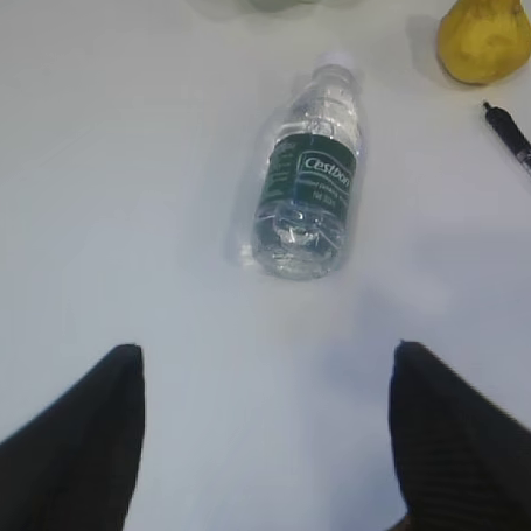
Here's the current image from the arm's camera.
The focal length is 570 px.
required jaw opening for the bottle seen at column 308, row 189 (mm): 62
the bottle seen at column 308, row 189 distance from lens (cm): 36.4
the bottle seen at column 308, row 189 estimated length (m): 0.166
